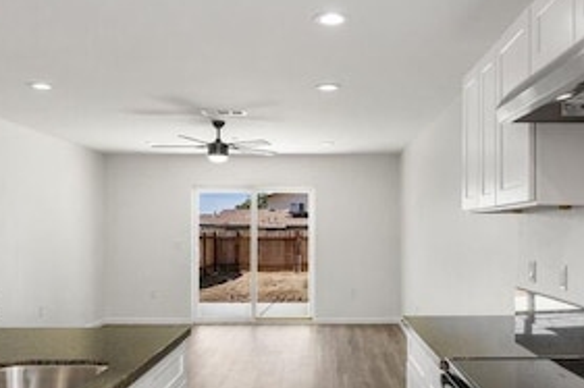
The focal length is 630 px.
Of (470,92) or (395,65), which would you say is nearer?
(470,92)

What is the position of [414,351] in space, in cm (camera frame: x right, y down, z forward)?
(63, 81, 312)

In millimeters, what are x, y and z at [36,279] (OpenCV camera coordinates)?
(-2897, 993, 7364)

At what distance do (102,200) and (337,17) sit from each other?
6.95 meters

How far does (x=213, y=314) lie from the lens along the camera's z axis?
936cm

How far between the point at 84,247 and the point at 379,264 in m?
4.12

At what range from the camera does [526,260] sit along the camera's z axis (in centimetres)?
343

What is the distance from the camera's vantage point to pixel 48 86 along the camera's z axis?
196 inches

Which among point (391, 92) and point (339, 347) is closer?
point (391, 92)

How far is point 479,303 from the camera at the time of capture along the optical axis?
15.1 ft

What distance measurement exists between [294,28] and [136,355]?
187 cm

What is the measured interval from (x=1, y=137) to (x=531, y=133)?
579 cm

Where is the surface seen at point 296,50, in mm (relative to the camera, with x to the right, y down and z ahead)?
(37, -849, 3835)

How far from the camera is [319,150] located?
28.4 feet

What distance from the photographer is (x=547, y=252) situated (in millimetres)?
3114

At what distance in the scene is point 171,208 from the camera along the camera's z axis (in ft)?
30.8

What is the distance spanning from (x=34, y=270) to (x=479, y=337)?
5.86 meters

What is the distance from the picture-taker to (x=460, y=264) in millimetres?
5254

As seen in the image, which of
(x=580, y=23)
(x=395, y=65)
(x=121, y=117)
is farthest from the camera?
(x=121, y=117)

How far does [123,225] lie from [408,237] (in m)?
4.16

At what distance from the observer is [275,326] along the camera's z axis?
8.72 metres

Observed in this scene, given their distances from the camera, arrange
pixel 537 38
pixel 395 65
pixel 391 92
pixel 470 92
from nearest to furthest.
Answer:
pixel 537 38
pixel 470 92
pixel 395 65
pixel 391 92

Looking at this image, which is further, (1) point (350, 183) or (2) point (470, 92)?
(1) point (350, 183)
